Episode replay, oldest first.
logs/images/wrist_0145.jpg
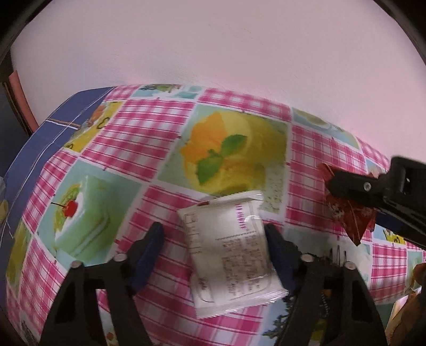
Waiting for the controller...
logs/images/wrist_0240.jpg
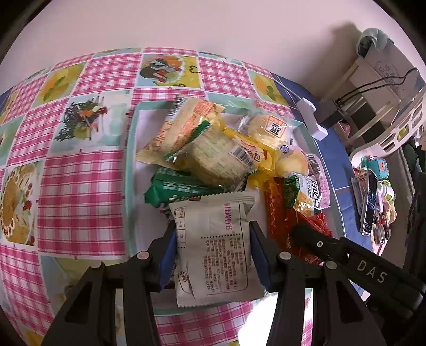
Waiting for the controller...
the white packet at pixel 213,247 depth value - 10.1cm
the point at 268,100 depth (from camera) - 31.2cm
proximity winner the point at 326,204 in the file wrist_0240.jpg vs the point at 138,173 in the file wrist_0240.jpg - the point at 138,173 in the file wrist_0240.jpg
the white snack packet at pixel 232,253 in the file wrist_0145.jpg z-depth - 9.7cm
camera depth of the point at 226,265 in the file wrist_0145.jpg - 9.4cm
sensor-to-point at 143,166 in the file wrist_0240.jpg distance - 17.1cm
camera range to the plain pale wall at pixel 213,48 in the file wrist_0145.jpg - 17.5cm
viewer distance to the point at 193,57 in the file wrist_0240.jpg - 28.2cm
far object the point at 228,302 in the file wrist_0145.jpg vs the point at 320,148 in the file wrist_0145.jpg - the point at 320,148 in the file wrist_0145.jpg
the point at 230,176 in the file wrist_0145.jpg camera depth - 14.6cm
